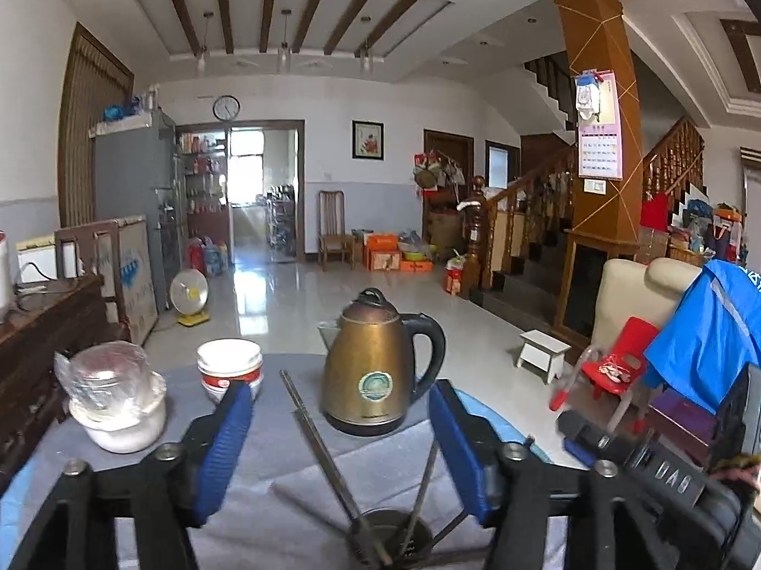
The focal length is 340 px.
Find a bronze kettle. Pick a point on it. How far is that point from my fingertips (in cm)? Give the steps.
Where the fingertips would meet: pixel (337, 386), depth ≈ 13.1 cm
Bronze kettle: pixel (374, 366), depth ≈ 50.8 cm
Forward = object depth - fingertip depth = 50.8 - 13.1 = 37.7 cm
Right of the fingertips ≈ 5.6 cm
Down from the fingertips ≈ 7.0 cm
Straight-line distance = sqrt(forward^2 + right^2 + down^2) = sqrt(37.7^2 + 5.6^2 + 7.0^2) = 38.8 cm
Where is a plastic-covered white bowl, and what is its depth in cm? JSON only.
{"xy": [118, 404], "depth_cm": 41.1}
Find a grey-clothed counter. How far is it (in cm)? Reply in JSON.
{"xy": [272, 503], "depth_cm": 39.0}
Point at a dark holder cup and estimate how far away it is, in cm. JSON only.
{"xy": [382, 563], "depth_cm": 22.7}
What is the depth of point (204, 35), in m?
2.508
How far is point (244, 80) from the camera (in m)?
3.803
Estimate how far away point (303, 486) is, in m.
0.421
